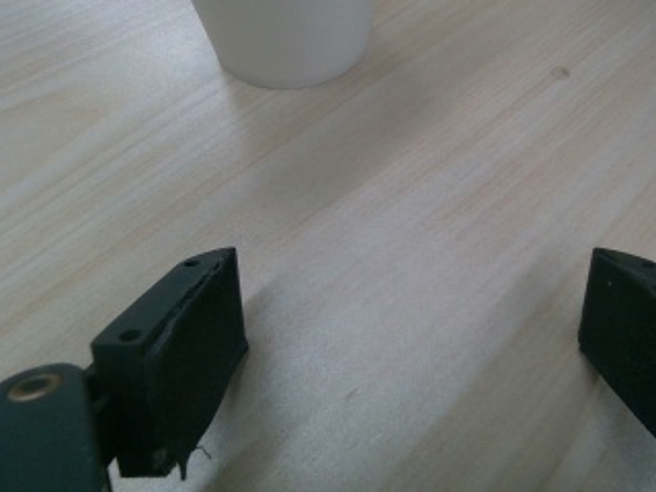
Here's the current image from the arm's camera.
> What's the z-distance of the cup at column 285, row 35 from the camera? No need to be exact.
128 millimetres
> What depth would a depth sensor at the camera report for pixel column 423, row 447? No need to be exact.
93 millimetres
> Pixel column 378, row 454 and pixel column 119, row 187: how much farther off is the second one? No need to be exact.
42 millimetres
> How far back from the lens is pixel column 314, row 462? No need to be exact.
94 millimetres
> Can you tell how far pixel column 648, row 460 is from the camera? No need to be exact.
86 millimetres
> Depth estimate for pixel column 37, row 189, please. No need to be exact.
138 millimetres
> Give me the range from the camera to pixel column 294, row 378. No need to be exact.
104 millimetres
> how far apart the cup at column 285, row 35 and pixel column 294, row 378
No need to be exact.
93 millimetres
